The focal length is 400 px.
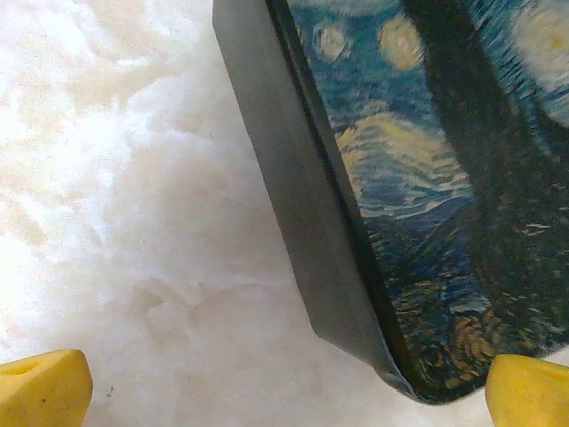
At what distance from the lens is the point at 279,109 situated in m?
0.125

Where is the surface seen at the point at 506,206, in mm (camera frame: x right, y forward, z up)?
(64, 114, 2)

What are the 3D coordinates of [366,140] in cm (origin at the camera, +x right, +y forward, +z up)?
(2.2, 10.8, 2.0)

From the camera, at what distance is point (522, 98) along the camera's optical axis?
12.1 cm

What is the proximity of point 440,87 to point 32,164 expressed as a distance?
16.2cm

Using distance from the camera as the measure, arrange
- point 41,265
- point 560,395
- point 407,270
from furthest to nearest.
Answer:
point 41,265, point 407,270, point 560,395

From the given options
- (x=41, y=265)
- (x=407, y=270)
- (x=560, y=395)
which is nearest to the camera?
(x=560, y=395)

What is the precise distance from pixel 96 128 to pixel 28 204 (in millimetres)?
43

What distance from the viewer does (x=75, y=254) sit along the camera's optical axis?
168 mm

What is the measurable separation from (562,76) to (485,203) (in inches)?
2.01

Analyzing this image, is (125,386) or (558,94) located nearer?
(558,94)

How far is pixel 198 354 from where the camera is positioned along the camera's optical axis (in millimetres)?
173

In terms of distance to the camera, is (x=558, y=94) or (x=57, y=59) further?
(x=57, y=59)

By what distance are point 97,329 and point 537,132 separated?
0.583 feet

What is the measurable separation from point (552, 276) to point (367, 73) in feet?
0.259

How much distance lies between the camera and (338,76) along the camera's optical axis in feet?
0.356

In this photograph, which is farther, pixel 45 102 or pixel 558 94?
pixel 45 102

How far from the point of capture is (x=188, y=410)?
0.554 ft

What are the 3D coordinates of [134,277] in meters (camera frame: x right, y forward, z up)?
(-0.065, 0.172, -0.028)

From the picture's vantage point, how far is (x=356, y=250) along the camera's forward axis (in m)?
0.104

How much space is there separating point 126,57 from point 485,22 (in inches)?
5.82

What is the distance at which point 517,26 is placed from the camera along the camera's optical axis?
0.124 metres

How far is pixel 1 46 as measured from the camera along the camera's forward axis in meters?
0.174
